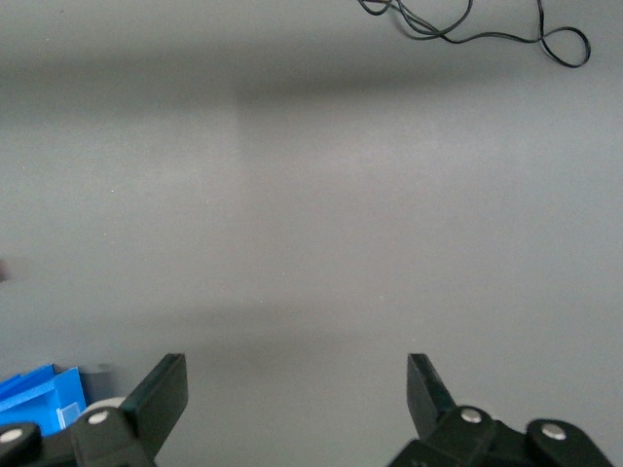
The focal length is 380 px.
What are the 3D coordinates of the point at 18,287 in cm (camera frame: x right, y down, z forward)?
(-48.7, 8.7, 61.6)

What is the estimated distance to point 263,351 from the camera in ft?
2.00

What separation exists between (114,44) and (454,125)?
0.53 m

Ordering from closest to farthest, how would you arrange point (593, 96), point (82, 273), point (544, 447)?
1. point (544, 447)
2. point (593, 96)
3. point (82, 273)

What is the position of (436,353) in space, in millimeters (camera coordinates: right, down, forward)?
(195, 189, 598)

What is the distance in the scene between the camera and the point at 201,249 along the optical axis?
59.6 centimetres

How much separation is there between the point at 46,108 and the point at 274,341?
51.5 centimetres

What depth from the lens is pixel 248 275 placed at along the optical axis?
59.9 centimetres

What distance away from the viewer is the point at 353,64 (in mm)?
561

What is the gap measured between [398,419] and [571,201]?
1.431 feet

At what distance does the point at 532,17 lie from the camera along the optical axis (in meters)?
0.54

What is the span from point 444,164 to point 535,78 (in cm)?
18.2

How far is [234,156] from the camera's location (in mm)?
582

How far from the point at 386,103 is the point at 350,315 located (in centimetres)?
33.1

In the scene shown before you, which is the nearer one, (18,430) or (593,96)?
(18,430)

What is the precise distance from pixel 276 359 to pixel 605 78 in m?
0.65

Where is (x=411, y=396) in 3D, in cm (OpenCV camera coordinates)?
(3.7, 6.2, 14.3)

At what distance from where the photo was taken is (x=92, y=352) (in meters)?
0.62

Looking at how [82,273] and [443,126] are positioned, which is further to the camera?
[82,273]

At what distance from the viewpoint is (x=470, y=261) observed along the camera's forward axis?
0.58 meters

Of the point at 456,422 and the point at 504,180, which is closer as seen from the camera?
the point at 456,422

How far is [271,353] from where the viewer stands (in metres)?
0.61

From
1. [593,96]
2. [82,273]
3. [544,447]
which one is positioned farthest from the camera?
[82,273]
